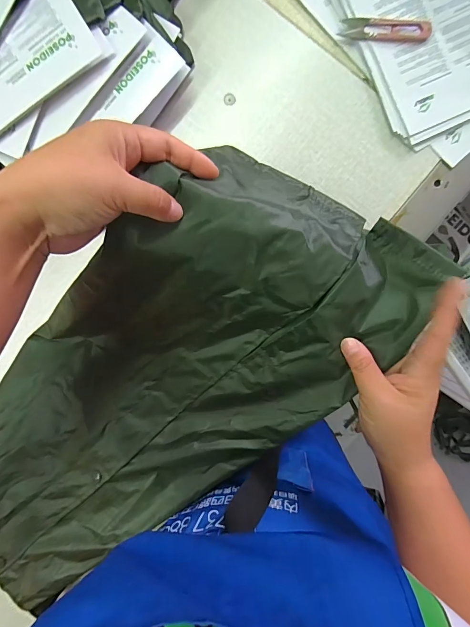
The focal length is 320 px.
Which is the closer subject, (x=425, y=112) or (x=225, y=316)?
(x=225, y=316)

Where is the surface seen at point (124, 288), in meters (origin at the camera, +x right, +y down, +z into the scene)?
(-0.095, -0.022, 0.279)

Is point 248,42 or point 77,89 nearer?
point 77,89

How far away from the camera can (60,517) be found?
363 millimetres

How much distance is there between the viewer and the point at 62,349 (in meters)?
0.343

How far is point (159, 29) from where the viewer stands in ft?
1.161

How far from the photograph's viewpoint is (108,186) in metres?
0.188

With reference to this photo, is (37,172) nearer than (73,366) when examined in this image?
Yes

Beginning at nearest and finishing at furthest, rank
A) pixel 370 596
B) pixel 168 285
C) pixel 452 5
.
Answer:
pixel 370 596
pixel 168 285
pixel 452 5

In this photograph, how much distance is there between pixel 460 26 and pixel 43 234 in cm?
50.1

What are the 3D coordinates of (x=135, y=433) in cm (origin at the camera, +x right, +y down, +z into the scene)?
(-10.4, 12.5, 33.6)

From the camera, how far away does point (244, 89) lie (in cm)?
39.5

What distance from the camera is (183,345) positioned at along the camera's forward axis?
322 mm

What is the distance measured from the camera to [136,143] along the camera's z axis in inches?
8.33

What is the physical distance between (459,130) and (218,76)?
0.296 m

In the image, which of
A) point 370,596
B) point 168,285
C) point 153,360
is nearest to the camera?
point 370,596

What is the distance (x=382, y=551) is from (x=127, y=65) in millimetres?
484

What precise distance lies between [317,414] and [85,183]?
264 mm

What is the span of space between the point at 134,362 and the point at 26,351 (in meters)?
0.121

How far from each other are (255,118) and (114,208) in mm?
285

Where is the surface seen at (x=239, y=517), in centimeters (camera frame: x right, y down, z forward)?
(0.4, 19.0, 30.2)

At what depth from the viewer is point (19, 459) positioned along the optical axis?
1.158 ft

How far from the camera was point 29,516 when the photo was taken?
1.208 ft
